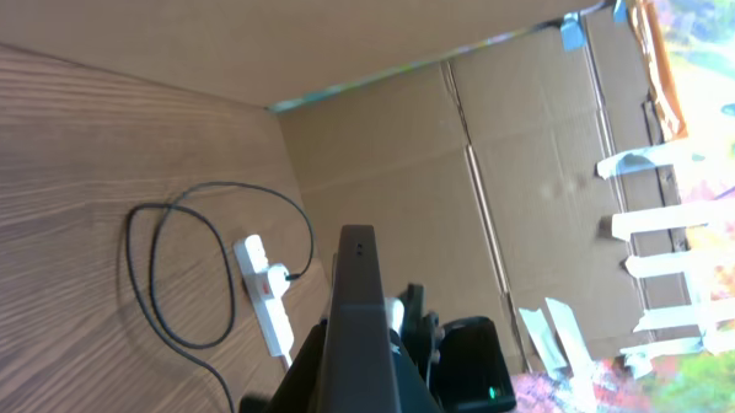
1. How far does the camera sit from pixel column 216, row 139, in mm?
That's 684 millimetres.
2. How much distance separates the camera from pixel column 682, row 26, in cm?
It's about 86.1 centimetres away.
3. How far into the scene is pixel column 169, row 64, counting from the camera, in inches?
Around 20.2 inches.
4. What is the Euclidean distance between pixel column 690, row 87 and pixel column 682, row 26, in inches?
They're about 5.2 inches apart.
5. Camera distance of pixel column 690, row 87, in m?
Maybe 0.876 metres.
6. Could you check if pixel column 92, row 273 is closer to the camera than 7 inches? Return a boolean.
false
